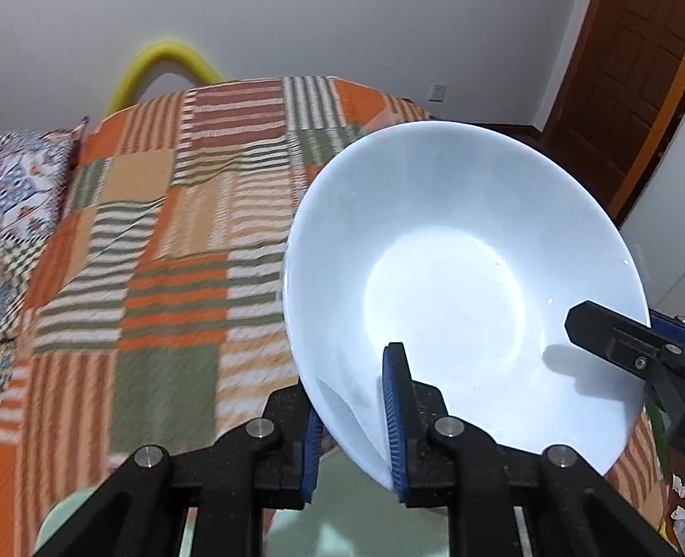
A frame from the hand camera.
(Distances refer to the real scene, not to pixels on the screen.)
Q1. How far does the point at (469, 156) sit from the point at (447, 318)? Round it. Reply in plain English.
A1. The distance is about 7 cm.

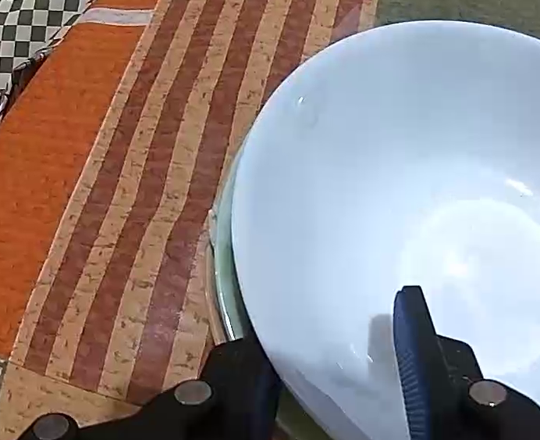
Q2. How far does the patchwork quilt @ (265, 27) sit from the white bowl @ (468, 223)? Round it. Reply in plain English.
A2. The distance is about 14 cm.

